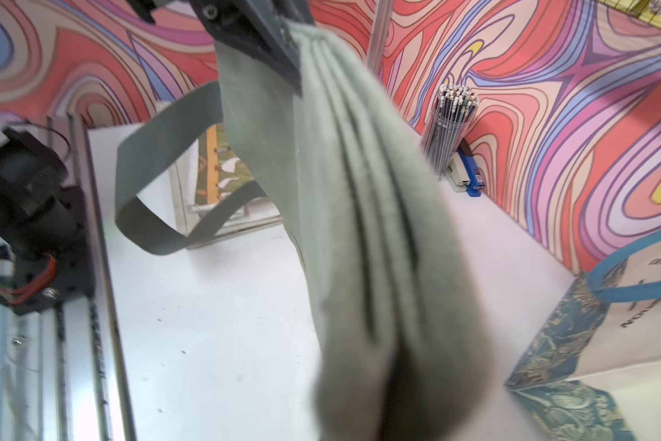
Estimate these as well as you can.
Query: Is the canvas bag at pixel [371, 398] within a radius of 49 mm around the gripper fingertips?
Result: Yes
